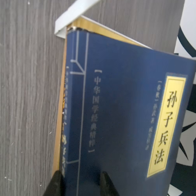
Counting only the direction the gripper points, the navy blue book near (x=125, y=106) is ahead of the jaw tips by 0.018 meters.
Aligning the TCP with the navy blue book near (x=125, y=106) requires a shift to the right.
